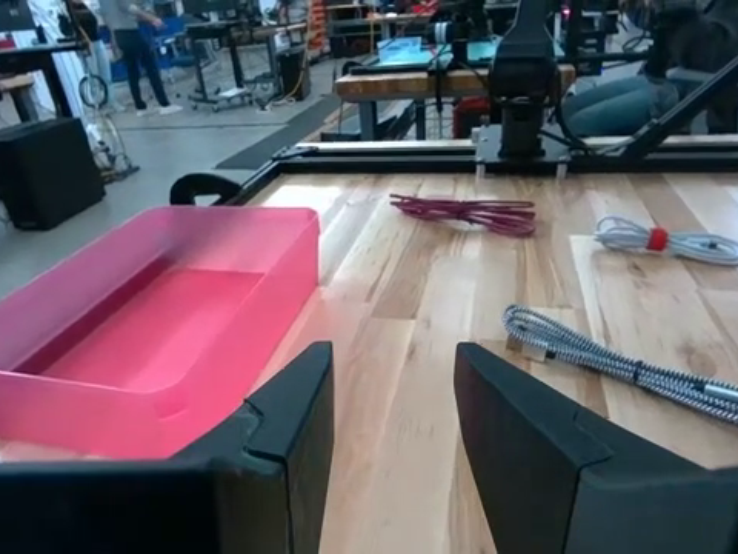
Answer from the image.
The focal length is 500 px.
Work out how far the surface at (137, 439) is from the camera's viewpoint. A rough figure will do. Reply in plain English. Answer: The camera depth at the surface at (137, 439) is 1 foot.
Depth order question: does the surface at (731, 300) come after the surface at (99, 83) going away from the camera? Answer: No.
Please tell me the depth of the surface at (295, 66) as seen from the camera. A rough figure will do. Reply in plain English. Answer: Relative to the camera, the surface at (295, 66) sits at a depth of 16 feet.
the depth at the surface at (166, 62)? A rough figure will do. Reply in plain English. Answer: In camera coordinates, the surface at (166, 62) has a depth of 16 feet.
